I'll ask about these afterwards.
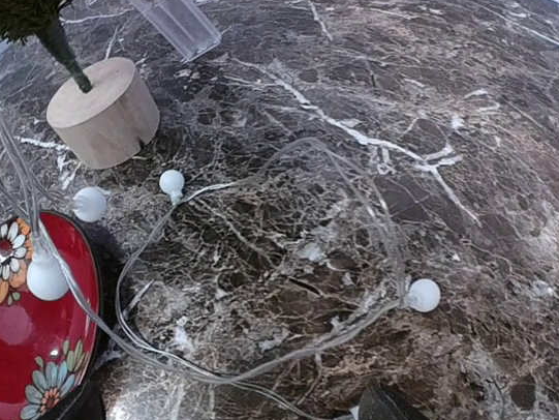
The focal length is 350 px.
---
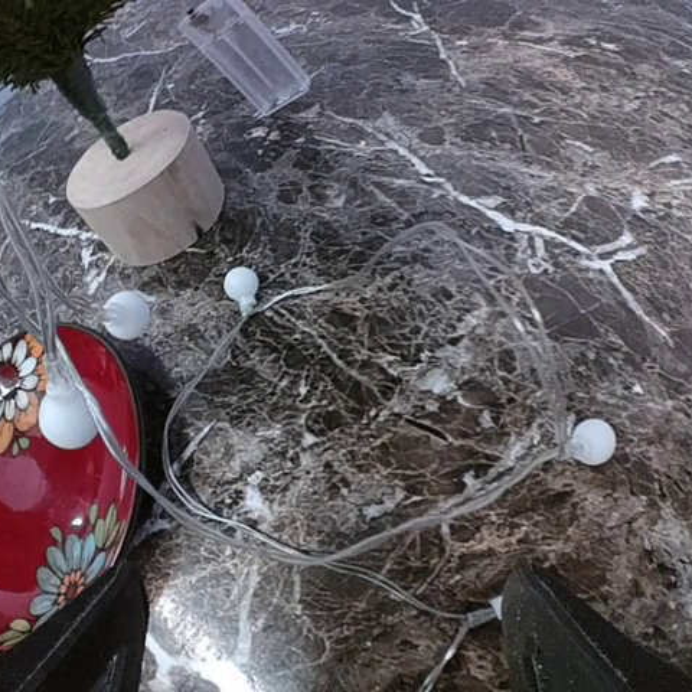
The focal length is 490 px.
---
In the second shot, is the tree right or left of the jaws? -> left
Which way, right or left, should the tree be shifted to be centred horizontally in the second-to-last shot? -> right
